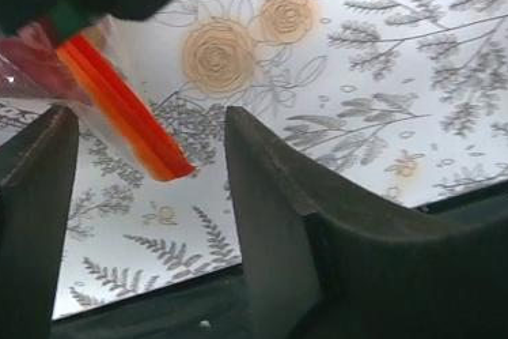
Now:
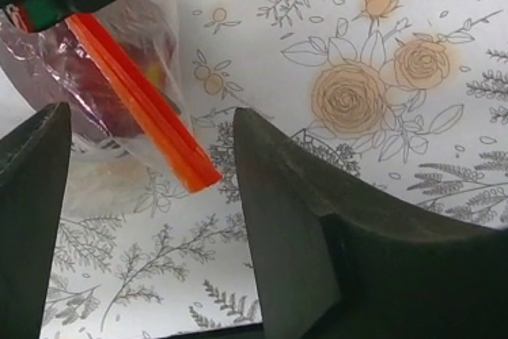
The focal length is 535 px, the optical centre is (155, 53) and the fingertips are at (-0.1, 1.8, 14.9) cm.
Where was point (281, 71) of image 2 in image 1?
[152, 33]
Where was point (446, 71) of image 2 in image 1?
[308, 24]
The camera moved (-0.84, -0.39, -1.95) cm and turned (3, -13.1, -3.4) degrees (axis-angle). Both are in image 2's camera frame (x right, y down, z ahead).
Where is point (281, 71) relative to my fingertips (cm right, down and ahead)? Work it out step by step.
In image 1: (152, 33)
Lens distortion: small
Without the rotation = (152, 33) rotated by (-3, 13.1, 3.4) degrees = (277, 65)
Disparity in y = 65 - 71 = -6 px, too small to triangulate
Estimated depth ≈ 30.8 cm
Right of the camera = (x - centre x) · depth / focal length = (281 - 155) · 30.8 / 535 = 7.3 cm
Down from the camera = (y - centre y) · depth / focal length = (71 - 53) · 30.8 / 535 = 1.0 cm
From the fingertips = (right, down, depth) - fingertips = (7.3, 1.0, 30.8) - (-0.1, 1.8, 14.9) = (7.4, -0.8, 15.9) cm
Between the fingers? no
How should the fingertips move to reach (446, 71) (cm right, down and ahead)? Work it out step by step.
In image 1: (308, 24)
Lens distortion: small
Without the rotation = (308, 24) rotated by (-3, 13.1, 3.4) degrees = (453, 65)
Disparity in x = 453 - 446 = 7 px, too small to triangulate
Estimated depth ≈ 27.3 cm
Right of the camera ≈ 15.0 cm
Down from the camera ≈ 0.9 cm
From the fingertips = (right, down, depth) - fingertips = (15.0, 0.9, 27.3) - (-0.1, 1.8, 14.9) = (15.1, -0.9, 12.4) cm
Between the fingers? no
